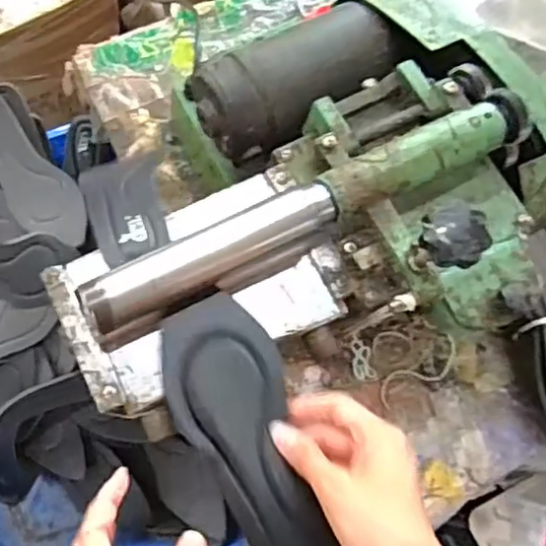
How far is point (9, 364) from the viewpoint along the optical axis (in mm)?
736

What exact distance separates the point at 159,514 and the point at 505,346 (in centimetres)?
44.5

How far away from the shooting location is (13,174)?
753 millimetres

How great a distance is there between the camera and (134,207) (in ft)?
1.638

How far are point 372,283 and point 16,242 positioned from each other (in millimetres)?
365

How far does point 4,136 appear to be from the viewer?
2.478ft

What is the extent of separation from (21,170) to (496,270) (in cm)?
53.2

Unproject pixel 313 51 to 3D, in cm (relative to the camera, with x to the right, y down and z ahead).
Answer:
(2.9, -18.5, 57.2)

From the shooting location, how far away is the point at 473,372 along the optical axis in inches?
27.55

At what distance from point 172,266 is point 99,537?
169 millimetres

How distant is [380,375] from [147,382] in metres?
0.324

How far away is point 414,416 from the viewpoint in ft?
2.301

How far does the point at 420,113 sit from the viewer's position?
20.33 inches

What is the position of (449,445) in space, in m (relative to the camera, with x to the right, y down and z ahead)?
(0.162, 0.168, 0.705)

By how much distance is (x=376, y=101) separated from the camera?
1.752ft

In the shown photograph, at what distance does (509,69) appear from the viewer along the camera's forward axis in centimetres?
55.1

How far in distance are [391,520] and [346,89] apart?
343 mm

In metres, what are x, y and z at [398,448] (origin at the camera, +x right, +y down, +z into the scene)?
(0.068, 0.102, 0.413)
